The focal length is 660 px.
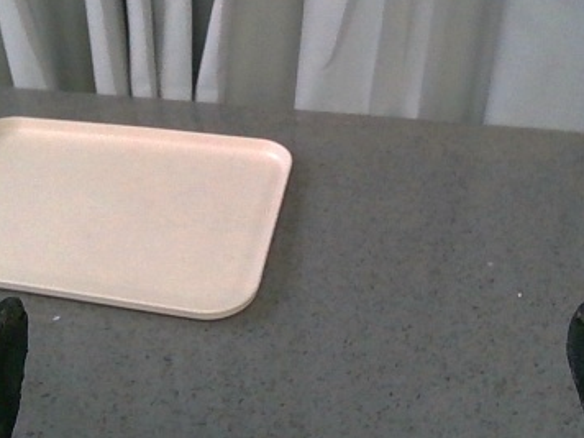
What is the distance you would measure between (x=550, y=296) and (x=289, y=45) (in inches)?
13.63

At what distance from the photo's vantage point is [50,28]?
2.271 feet

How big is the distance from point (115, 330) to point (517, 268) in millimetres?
288

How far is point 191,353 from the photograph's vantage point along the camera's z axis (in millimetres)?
411

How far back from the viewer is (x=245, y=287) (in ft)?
1.498

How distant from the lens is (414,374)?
0.406 metres

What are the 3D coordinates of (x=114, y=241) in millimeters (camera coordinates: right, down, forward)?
(-137, 17, 495)

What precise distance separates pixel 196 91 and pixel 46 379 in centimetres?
38.6

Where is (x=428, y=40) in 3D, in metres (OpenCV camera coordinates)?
(0.128, -0.168, 0.613)

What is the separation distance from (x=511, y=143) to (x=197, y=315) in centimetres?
37.1

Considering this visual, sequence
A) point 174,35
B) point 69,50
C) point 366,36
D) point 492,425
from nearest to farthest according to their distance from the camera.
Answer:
1. point 492,425
2. point 366,36
3. point 174,35
4. point 69,50

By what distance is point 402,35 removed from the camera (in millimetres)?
614

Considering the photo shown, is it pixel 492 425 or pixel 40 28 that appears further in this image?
pixel 40 28

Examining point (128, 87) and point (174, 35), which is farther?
point (128, 87)

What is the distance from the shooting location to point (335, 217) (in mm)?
533

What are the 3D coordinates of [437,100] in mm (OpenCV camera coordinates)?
(147, -121, 670)

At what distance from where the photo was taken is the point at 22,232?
501mm

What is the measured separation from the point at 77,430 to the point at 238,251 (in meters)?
0.177

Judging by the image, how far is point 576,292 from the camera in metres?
0.470

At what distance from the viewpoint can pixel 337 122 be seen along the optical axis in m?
0.672

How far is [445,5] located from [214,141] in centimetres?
24.8

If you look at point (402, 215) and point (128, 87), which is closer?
point (402, 215)

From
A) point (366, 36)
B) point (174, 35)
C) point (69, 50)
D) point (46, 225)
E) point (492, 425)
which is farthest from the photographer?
point (69, 50)
